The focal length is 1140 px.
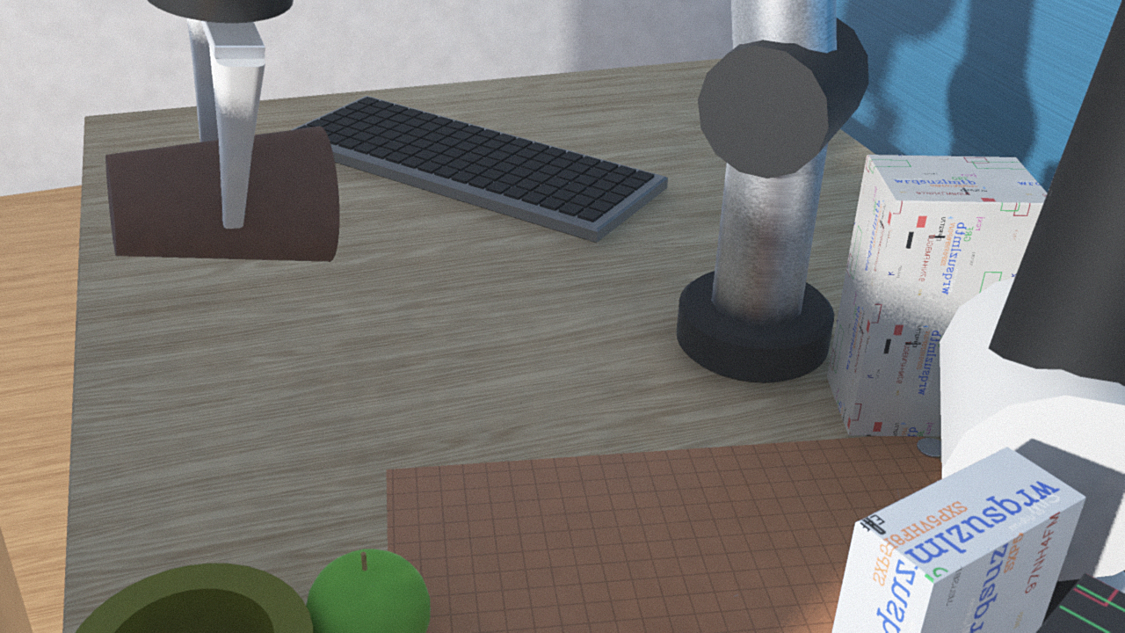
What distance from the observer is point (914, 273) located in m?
0.68

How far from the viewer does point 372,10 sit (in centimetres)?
311.5

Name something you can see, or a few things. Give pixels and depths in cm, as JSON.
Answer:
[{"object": "keyboard", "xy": [488, 167], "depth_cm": 105.1}, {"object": "coin", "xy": [930, 447], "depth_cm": 73.3}]

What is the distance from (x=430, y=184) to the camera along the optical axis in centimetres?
103.3

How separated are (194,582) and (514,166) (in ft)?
1.91

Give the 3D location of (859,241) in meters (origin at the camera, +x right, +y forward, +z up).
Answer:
(0.189, 0.727, 0.048)

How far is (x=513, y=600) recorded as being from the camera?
2.012ft

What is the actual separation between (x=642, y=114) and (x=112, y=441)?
684 mm

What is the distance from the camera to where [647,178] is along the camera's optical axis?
40.88 inches

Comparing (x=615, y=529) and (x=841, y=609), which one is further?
(x=615, y=529)

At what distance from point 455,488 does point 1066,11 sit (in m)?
0.68

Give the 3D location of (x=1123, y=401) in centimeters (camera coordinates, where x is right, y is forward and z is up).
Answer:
(23.2, 47.1, -3.5)

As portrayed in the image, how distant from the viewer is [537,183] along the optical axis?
1.02 metres

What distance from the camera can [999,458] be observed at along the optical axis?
457 mm

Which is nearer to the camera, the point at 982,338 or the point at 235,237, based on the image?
the point at 982,338

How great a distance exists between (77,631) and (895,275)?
48.1 cm

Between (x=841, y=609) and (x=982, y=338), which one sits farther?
(x=982, y=338)

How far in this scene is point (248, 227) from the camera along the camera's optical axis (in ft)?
1.92
